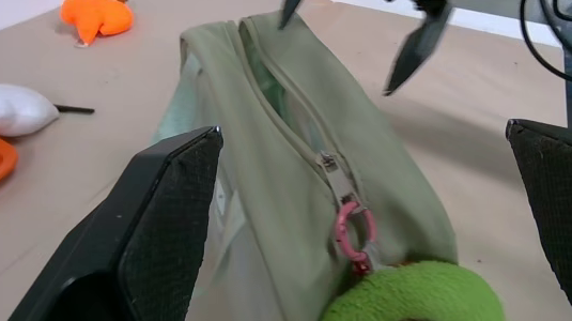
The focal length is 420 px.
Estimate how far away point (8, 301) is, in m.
0.278
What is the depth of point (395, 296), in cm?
18.9
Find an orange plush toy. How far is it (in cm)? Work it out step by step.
Position in the image: (96, 14)
Opposite edges: (69, 23), (125, 2)
Span in the image = √((125 − 69)² + (23 − 2)²) = 60 px
Real span ≈ 8.2 cm
Depth = focal length × real span ÷ span in the image = 420 × 8.2 ÷ 60 = 57.4 cm
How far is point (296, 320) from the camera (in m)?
0.177
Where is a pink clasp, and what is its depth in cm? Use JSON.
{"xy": [351, 209], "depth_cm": 21.2}
